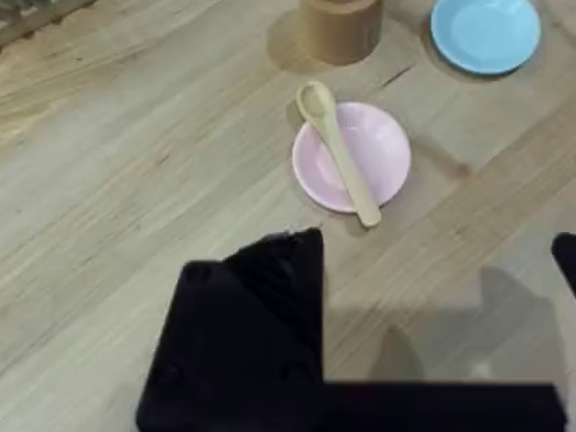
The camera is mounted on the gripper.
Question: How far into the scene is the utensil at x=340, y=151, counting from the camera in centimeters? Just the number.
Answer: 33.2

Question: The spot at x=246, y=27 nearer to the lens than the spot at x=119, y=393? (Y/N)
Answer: N.

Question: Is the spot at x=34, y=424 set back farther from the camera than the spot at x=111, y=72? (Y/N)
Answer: N.

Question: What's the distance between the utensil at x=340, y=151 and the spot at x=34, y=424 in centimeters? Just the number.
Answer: 24.9

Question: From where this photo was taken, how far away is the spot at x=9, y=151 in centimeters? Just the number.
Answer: 37.1

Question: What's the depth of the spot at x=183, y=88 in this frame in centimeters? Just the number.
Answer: 37.6

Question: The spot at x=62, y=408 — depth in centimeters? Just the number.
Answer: 31.8

